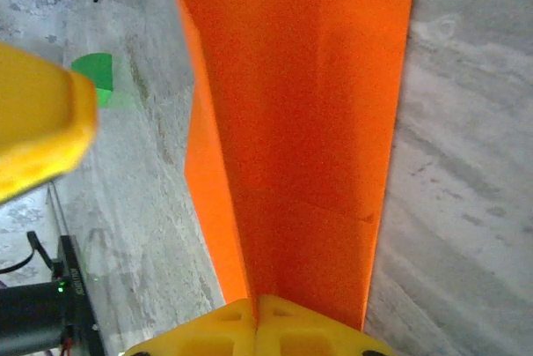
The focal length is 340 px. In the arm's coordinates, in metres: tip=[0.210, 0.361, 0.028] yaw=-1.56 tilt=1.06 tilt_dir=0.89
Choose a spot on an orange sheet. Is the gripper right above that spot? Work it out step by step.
Orange sheet: pixel (297, 53)
Where the gripper would land: (287, 308)
Error right in the picture ~ 0.016 m
Error up in the picture ~ 0.070 m
Picture right, in the arm's axes = (cos(yaw), sin(yaw)) = (cos(-1.56), sin(-1.56)) = (0.011, -1.000)
Picture up, in the arm's axes = (-sin(yaw), cos(yaw)) = (1.000, 0.011)
Move = error right * picture right + error up * picture up = 0.016 * (0.011, -1.000) + 0.070 * (1.000, 0.011) = (0.070, -0.015) m
Target = tip + move = (0.210, 0.361) + (0.070, -0.015) = (0.280, 0.346) m
Distance to move = sqrt(0.070**2 + (-0.015)**2) = 0.072 m
Lined up (within 0.02 m)? 0.072 >= 0.02, so no
